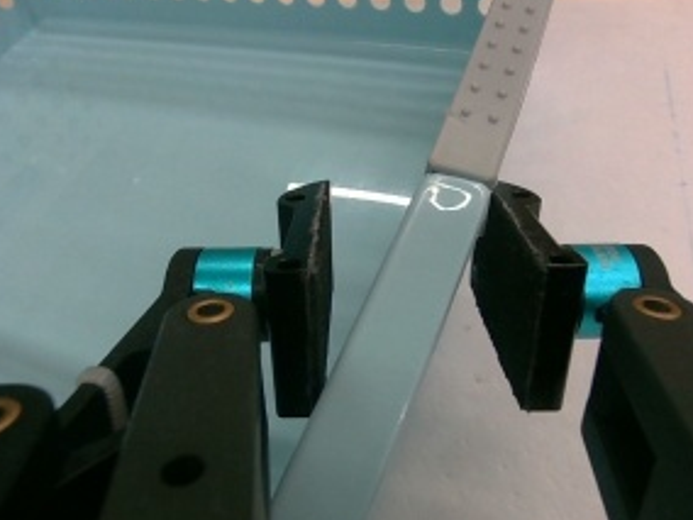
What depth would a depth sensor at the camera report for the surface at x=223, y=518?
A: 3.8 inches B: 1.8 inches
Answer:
B
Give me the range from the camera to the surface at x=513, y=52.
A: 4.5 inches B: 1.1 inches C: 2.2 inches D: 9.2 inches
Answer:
A
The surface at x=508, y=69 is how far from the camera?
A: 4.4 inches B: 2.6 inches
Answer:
A
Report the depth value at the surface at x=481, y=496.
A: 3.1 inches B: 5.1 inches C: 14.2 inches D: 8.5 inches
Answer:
B
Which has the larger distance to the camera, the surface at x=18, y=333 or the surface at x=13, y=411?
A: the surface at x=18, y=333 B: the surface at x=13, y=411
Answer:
A
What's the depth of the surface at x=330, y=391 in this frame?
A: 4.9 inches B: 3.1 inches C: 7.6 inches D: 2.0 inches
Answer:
B
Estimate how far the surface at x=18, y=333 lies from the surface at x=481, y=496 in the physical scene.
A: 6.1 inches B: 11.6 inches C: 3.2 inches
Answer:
A
